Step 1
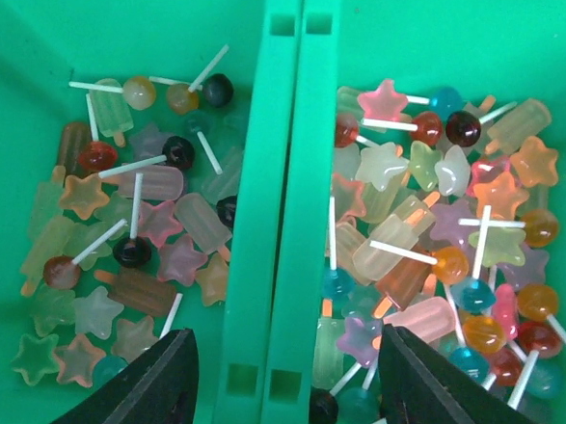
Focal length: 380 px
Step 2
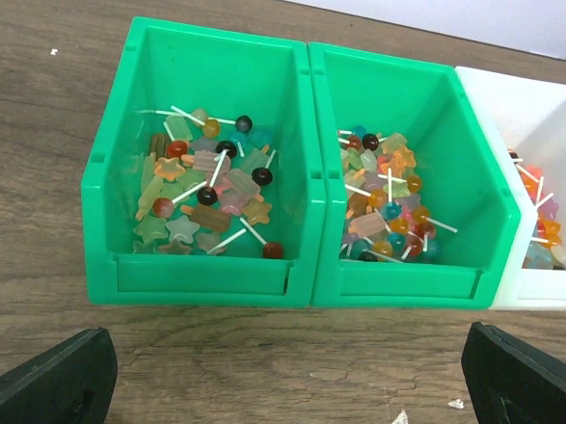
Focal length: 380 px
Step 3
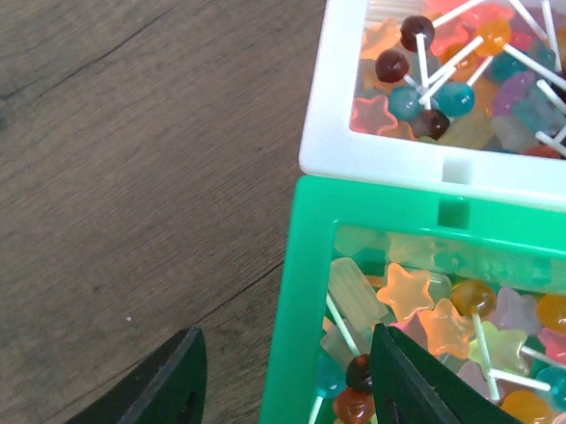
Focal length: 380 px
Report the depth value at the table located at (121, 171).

About 17.5 cm.

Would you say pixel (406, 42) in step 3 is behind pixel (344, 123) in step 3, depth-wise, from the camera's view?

Yep.

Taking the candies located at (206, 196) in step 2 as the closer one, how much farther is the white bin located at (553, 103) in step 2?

About 5.7 cm.

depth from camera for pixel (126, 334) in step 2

About 21.8 cm.

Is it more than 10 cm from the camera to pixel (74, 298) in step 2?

Yep.

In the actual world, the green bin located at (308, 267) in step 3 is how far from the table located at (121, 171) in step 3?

About 12.7 cm.

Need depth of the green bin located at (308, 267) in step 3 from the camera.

About 8.2 cm.

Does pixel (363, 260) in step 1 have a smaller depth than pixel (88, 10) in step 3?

Yep.

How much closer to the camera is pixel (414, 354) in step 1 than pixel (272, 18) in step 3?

11.2 cm.

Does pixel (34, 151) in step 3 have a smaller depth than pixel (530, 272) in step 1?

Nope.

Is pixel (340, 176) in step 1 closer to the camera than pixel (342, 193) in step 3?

Nope.

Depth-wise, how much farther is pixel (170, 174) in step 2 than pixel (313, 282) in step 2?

About 5.9 cm.

